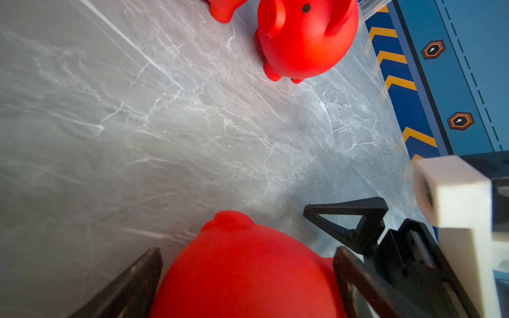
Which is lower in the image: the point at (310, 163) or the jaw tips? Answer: The jaw tips.
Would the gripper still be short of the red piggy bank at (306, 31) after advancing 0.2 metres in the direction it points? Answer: No.
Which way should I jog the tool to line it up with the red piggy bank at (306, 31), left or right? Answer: Right.
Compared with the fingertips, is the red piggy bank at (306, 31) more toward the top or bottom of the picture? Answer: Top.
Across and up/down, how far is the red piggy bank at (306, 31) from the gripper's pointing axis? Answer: Right 0.054 metres / up 0.111 metres.
